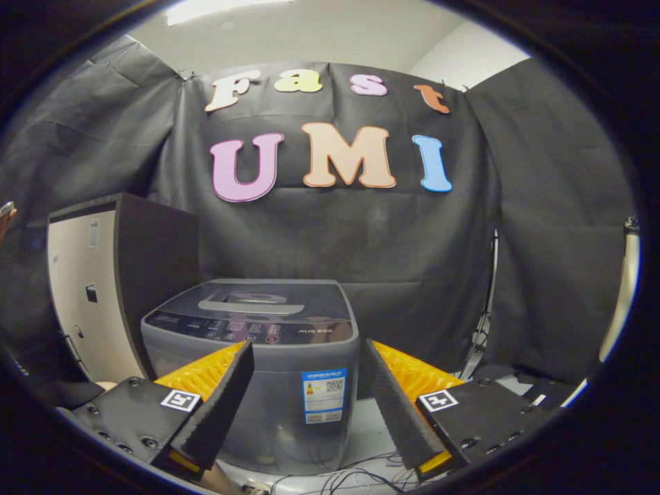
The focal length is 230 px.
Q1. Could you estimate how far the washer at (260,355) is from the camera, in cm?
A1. 24.3 centimeters.

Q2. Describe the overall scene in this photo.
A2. A wide, round fisheye view shows a dark grey top-loading washing machine in a space lined with black cloth. Colourful letters spelling "Fast UMI" hang on the cloth behind it, and a cabinet with a light front and dark side stands to the left. Two black and yellow-orange gripper fingers reach in from the bottom of the view.

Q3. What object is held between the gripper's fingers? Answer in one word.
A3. Nothing

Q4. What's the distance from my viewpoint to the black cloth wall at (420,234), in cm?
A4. 78.6 centimeters.

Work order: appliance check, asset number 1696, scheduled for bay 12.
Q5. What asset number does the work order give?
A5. Asset number 1696

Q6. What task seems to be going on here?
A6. An open gripper seems to be approaching an appliance, perhaps to operate it.

